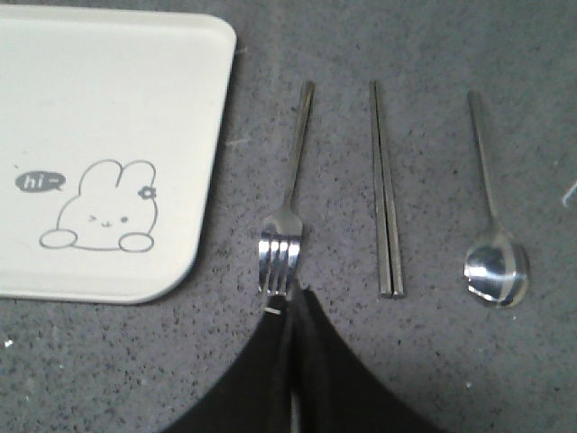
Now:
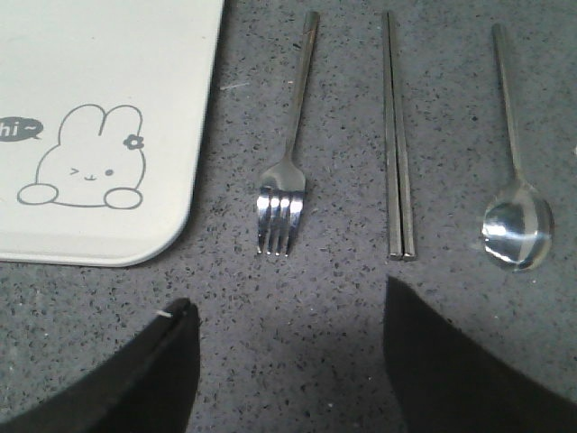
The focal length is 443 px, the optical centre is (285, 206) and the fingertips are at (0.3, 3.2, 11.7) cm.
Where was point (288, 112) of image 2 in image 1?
[286, 166]
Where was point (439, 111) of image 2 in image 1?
[422, 165]
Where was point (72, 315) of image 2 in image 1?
[86, 348]
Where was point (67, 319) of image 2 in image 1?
[81, 352]
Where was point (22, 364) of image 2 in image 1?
[37, 394]
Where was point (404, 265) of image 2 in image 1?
[394, 303]
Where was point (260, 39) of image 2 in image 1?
[261, 104]
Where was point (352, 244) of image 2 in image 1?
[345, 283]
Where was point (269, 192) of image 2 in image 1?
[269, 236]
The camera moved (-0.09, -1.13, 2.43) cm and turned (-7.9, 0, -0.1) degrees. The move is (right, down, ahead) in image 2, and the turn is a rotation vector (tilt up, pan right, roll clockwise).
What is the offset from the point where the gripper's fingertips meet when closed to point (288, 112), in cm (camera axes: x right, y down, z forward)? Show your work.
Same point in image 1: (286, 166)
Lens distortion: small
Without the rotation = (286, 166) rotated by (7.9, 0, 0.1) degrees = (286, 103)
Disparity in y = 103 − 112 = -9 px, too small to triangulate
Depth ≈ 27.7 cm
Right of the camera = (x − centre x) × depth / focal length = (288 − 285) × 27.7 / 443 = 0.2 cm
Down from the camera = (y − centre y) × depth / focal length = (112 − 206) × 27.7 / 443 = -5.9 cm
Offset = (right, down, depth) − fingertips = (0.2, -5.9, 27.7) − (0.3, 3.2, 11.7) = (-0.1, -9.1, 16.0) cm
Between the fingers? no
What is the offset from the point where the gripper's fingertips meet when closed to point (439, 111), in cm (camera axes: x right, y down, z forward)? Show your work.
Same point in image 1: (422, 165)
Lens distortion: small
Without the rotation = (422, 165) rotated by (7.9, 0, 0.1) degrees = (425, 102)
Disparity in x = 425 − 439 = -14 px
Pixels from centre = 425 − 285 = 140 px
Depth = (focal length × move right − pixels from centre × move ahead) / disparity = (443 × (-0.09) − 140 × 2.43) / (-14) = (-39.87 − 340.2) / (-14) = -380.07 / (-14) = 27.1 cm
Right of the camera ≈ 9.3 cm
Down from the camera ≈ -5.7 cm
Offset = (right, down, depth) − fingertips = (9.3, -5.7, 27.1) − (0.3, 3.2, 11.7) = (9.0, -8.9, 15.4) cm
Between the fingers? no
